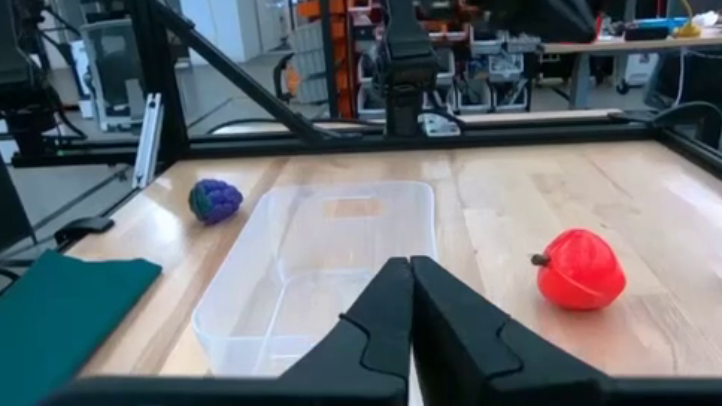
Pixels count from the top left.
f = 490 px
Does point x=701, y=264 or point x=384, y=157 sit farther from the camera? point x=384, y=157
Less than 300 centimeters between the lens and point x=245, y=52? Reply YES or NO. NO
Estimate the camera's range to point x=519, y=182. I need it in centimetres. 58.4
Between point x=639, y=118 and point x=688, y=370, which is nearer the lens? point x=688, y=370
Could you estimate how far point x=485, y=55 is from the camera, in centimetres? 209.0
